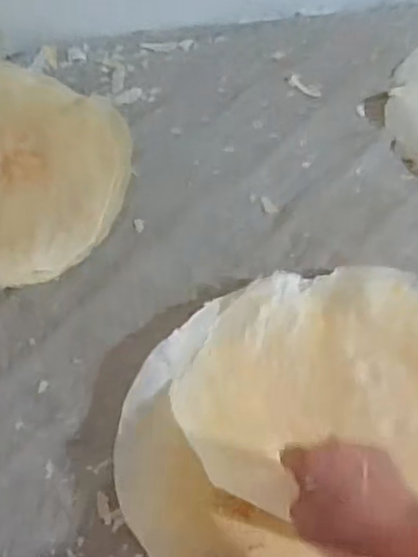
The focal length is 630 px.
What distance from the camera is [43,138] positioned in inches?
33.32

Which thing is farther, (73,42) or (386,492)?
(73,42)

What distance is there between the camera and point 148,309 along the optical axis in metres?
0.700

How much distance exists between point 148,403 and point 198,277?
189mm

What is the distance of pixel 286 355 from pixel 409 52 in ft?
1.738

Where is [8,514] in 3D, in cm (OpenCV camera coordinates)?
(-18.5, 21.8, 56.2)

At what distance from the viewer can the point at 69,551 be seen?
54.6cm

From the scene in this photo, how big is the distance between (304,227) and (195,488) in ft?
1.110

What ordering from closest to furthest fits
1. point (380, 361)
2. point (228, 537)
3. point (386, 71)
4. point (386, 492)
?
point (386, 492), point (228, 537), point (380, 361), point (386, 71)

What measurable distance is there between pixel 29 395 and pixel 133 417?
132 millimetres

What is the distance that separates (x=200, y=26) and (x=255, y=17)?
8.1cm

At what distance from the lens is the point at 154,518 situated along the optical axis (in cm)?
52.0

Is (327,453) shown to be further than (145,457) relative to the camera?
No

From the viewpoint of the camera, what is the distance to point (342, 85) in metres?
0.904

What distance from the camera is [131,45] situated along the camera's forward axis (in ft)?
3.188

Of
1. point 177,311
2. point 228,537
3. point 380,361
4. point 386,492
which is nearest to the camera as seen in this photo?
point 386,492

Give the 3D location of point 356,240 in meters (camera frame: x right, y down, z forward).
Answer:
(0.167, -0.041, 0.728)

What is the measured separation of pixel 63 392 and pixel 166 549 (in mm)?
210

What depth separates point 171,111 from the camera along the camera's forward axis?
883mm

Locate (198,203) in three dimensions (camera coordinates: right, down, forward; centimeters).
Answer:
(-1.3, -8.7, 78.9)

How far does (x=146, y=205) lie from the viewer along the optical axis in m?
0.785

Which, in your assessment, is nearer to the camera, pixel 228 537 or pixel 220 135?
pixel 228 537

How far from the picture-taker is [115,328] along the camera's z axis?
687mm
